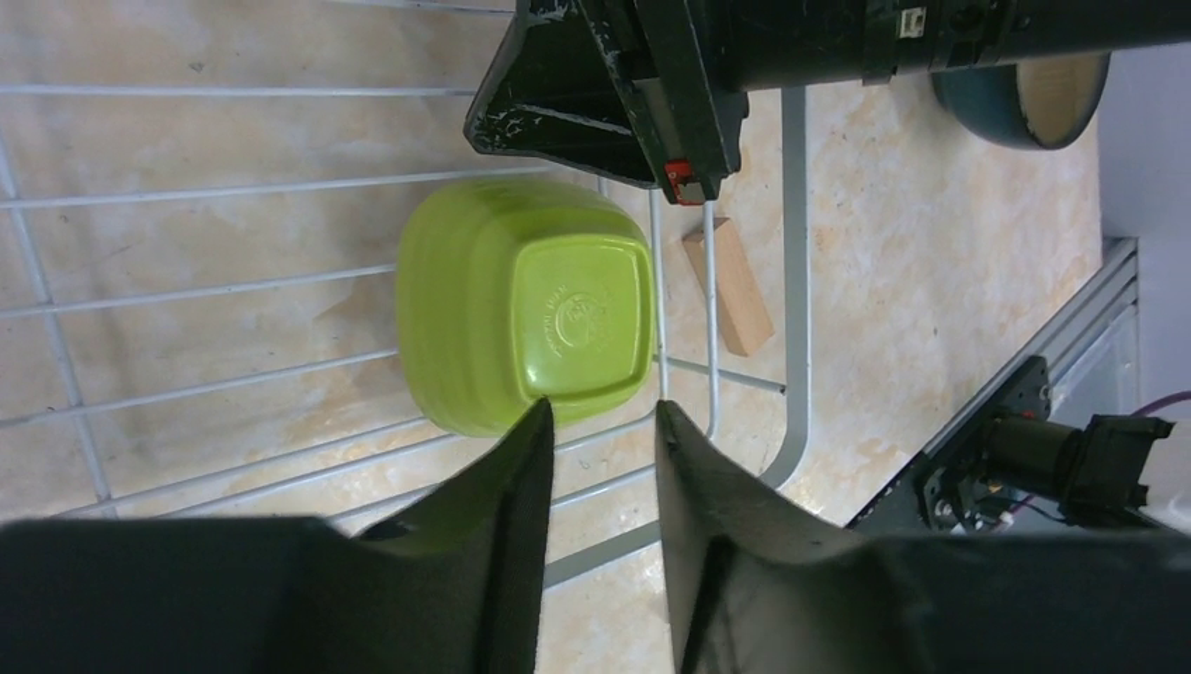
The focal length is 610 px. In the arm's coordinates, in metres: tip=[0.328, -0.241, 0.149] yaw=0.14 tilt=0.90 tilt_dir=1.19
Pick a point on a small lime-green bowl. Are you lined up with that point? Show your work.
Small lime-green bowl: at (527, 319)
Where the gripper would land if lowered vertically: (513, 377)
Offset right in the picture ≈ 0.006 m
Offset up in the picture ≈ 0.018 m
Picture right, in the arm's axes = (cos(yaw), sin(yaw)) = (cos(0.14), sin(0.14)) = (0.990, 0.140)
Picture up, in the arm's axes = (-sin(yaw), cos(yaw)) = (-0.140, 0.990)
Move = offset right * picture right + offset up * picture up = 0.006 * (0.990, 0.140) + 0.018 * (-0.140, 0.990) = (0.003, 0.019) m
Target = tip + move = (0.328, -0.241) + (0.003, 0.019) = (0.331, -0.222) m
Length of the move = sqrt(0.003^2 + 0.019^2) = 0.019 m
Lined up (within 0.02 m)? 0.019 < 0.02, so yes
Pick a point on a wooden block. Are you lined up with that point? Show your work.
Wooden block: at (746, 323)
Where the gripper would land if lowered vertically: (513, 377)
Offset right in the picture ≈ 0.165 m
Offset up in the picture ≈ 0.004 m
Picture right, in the arm's axes = (cos(yaw), sin(yaw)) = (cos(0.14), sin(0.14)) = (0.990, 0.140)
Picture up, in the arm's axes = (-sin(yaw), cos(yaw)) = (-0.140, 0.990)
Move = offset right * picture right + offset up * picture up = 0.165 * (0.990, 0.140) + 0.004 * (-0.140, 0.990) = (0.163, 0.027) m
Target = tip + move = (0.328, -0.241) + (0.163, 0.027) = (0.491, -0.214) m
Length of the move = sqrt(0.163^2 + 0.027^2) = 0.165 m
Lined up (within 0.02 m)? 0.165 >= 0.02, so no
